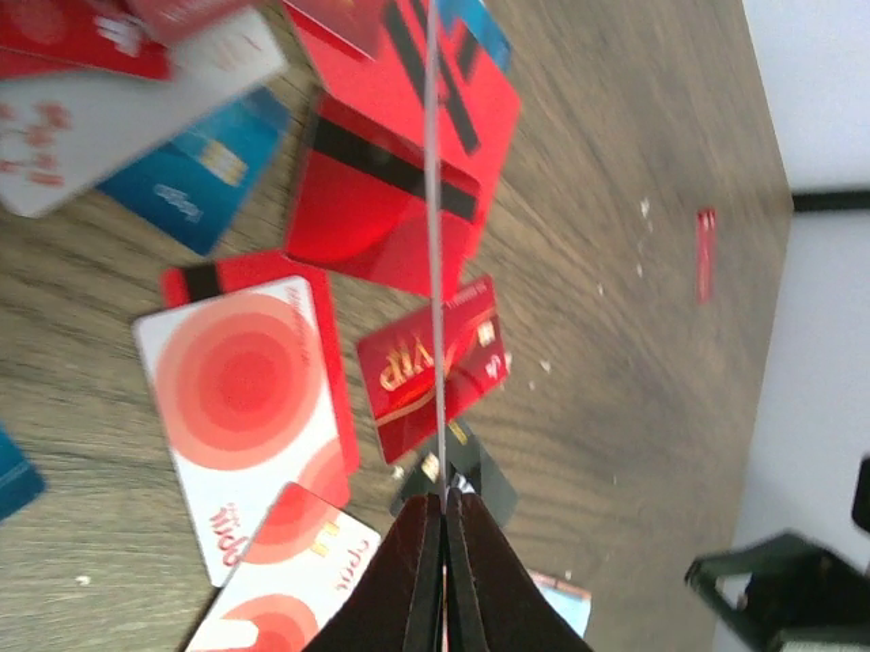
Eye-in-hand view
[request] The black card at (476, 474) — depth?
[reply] Looks like 25.8 cm.
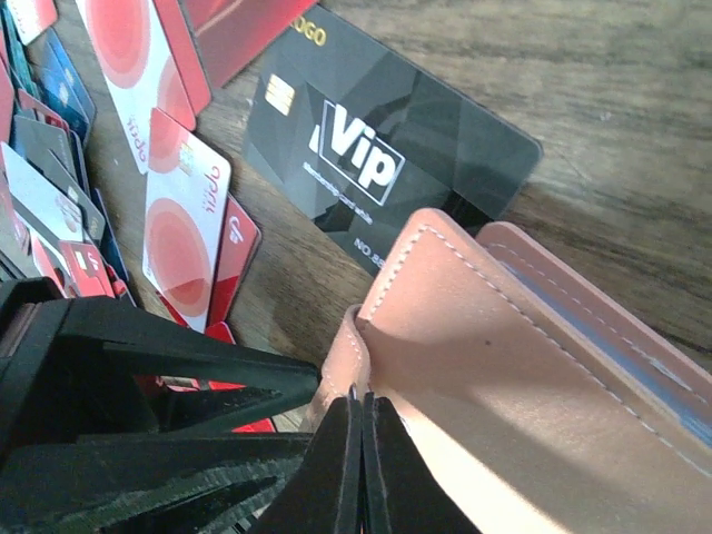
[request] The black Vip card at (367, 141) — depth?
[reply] Looks like 11.5 cm.
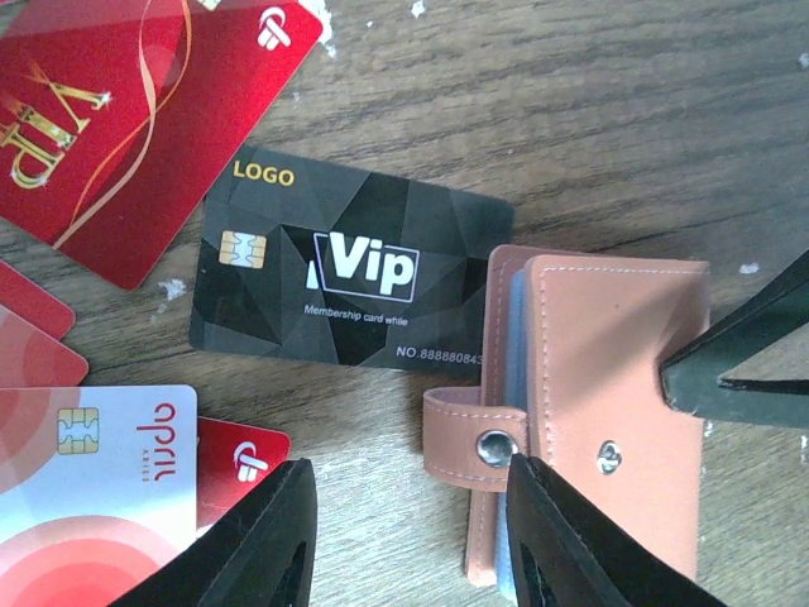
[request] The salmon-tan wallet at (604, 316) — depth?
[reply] Looks like 13.1 cm.
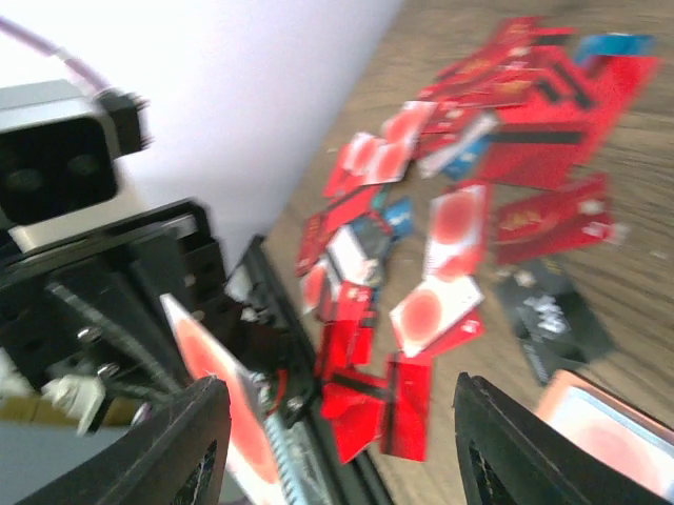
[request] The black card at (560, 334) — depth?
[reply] Looks like 26.8 cm.
